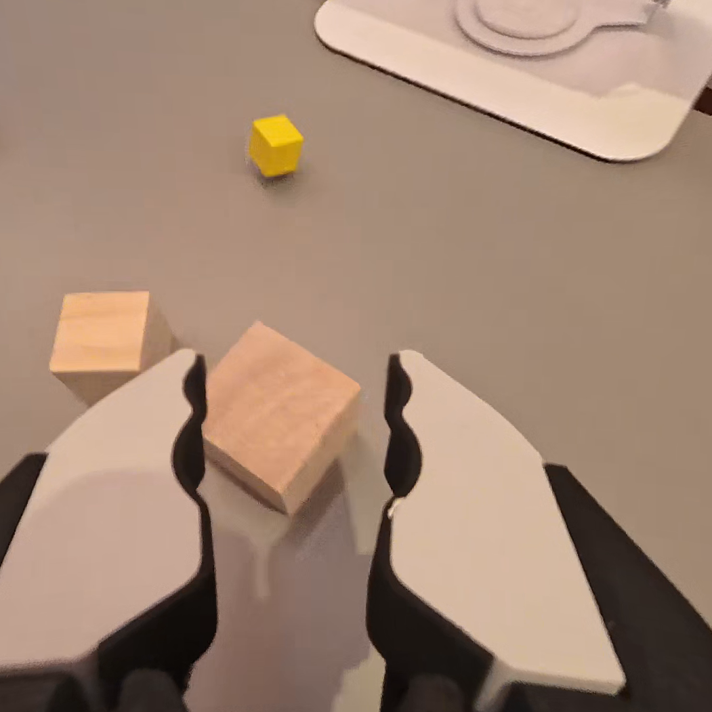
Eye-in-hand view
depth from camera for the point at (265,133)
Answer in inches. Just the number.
11.5

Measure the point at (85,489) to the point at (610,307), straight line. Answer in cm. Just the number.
26.4

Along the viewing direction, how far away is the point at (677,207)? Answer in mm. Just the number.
311

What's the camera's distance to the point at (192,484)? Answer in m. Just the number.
0.100

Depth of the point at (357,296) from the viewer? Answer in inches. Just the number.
11.1

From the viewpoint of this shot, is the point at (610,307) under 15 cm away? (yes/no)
No.

